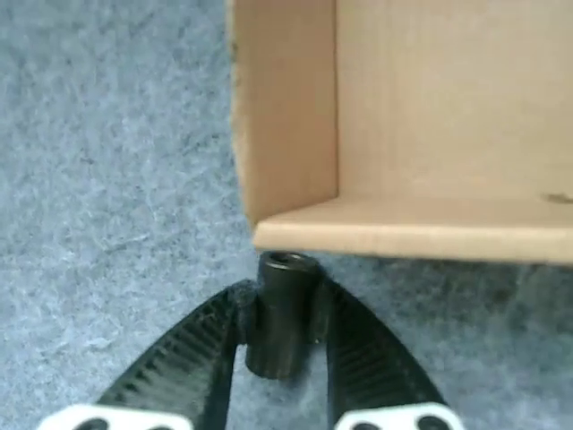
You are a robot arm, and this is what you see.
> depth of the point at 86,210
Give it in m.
0.160 metres
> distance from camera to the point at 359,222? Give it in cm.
6.7 centimetres
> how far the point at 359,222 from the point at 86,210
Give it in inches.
5.2 inches
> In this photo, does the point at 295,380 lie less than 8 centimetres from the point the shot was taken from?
No
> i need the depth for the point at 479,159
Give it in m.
0.100 metres
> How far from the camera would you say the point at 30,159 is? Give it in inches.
6.7 inches
